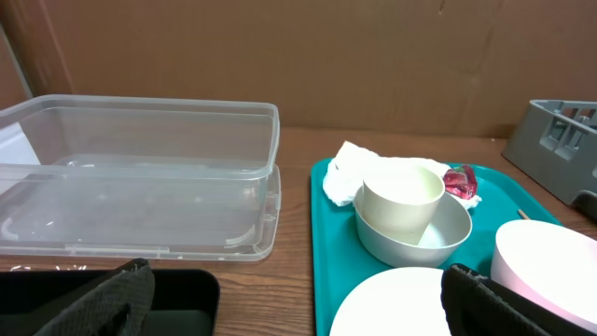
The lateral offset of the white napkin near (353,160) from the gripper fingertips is 0.078 m right.
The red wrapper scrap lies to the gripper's right.
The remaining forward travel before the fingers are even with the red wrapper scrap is 0.286 m.
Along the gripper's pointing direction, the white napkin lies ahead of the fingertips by 0.338 m.
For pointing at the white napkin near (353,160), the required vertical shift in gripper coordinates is down.
